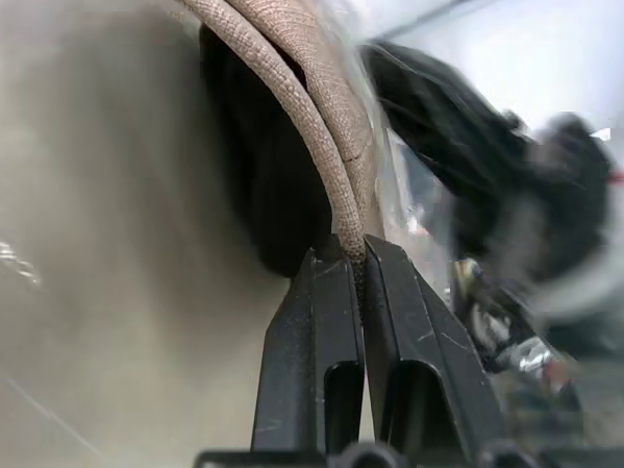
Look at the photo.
depth reading for the cap at <323, 82> = 8 cm
the point at <421, 446> depth from viewpoint = 6 cm
the point at <606, 290> distance from viewpoint = 15 cm
